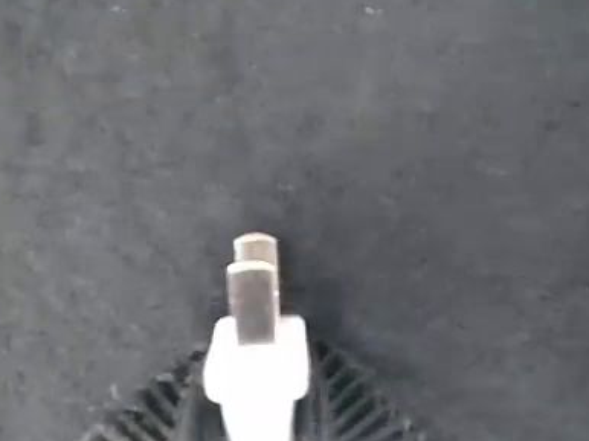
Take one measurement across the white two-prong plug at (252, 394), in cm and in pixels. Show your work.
True size ≈ 1.5 cm
Endpoints: (203, 385), (294, 402)
Size in the image = √((294 − 203)² + (402 − 385)²) = 93 px
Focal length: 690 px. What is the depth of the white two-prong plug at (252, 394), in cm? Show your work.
Distance from the camera = focal length × true size / size in the image = 690 × 1.5 / 93 = 11.1 cm
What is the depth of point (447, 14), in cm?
9.7
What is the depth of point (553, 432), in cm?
11.9
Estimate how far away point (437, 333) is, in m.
0.113
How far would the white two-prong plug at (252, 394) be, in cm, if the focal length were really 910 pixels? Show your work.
Distance from the camera = focal length × true size / size in the image = 910 × 1.5 / 93 = 14.7 cm
